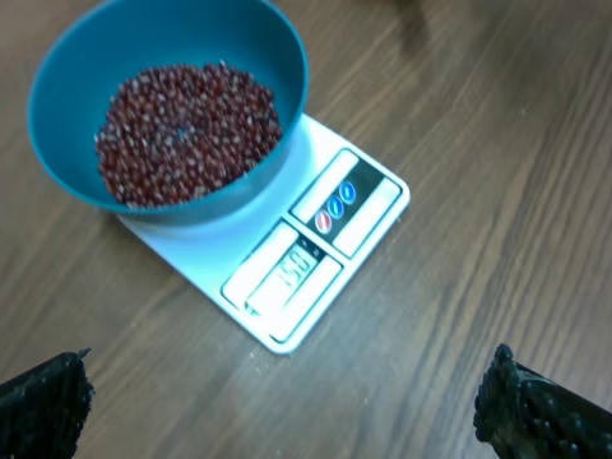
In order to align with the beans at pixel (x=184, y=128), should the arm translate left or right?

Left.

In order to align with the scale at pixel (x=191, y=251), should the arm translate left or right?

Left.

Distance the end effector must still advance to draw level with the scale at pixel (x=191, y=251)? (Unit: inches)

Roughly 7.1 in.

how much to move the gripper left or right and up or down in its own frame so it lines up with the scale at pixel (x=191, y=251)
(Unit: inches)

2.7 in left; 2.6 in down.

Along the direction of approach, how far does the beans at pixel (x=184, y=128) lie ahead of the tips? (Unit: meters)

Roughly 0.222 m.

